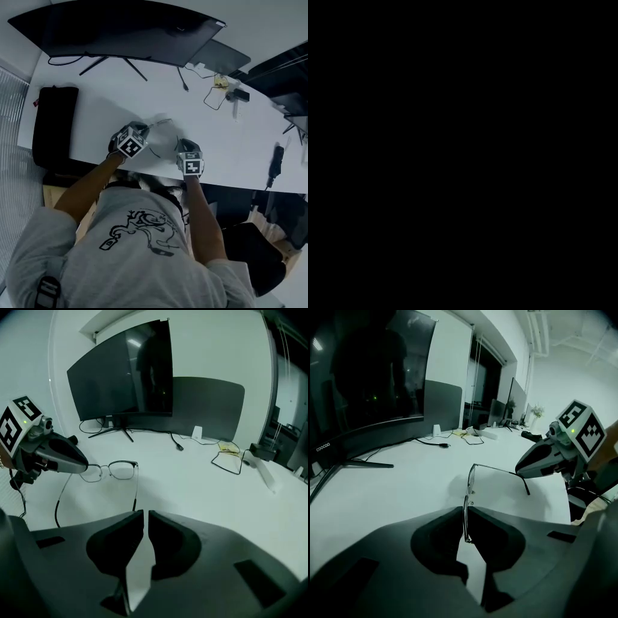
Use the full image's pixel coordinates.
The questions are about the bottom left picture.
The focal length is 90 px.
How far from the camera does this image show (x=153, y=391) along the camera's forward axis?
27.8cm

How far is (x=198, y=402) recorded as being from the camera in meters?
0.31

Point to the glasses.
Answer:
[111,471]

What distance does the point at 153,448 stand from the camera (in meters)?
0.33

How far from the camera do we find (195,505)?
0.15 m

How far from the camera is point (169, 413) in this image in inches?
12.24

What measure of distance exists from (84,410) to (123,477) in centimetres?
54.8

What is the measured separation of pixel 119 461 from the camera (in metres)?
0.27

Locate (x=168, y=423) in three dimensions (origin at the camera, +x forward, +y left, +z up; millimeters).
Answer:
(419, -73, 195)

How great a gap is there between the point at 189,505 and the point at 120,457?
0.24 m

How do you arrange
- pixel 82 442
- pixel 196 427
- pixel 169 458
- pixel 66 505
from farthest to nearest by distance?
pixel 82 442
pixel 196 427
pixel 169 458
pixel 66 505

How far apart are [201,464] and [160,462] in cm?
11.7

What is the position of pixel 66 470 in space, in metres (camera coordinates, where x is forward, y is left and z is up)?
(0.125, 0.163, -0.011)

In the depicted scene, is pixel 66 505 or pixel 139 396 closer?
pixel 66 505

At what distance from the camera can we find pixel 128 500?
6.35 inches

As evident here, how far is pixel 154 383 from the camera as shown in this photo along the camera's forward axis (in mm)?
258

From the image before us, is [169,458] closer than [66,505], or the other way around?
[66,505]

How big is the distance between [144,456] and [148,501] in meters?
0.16
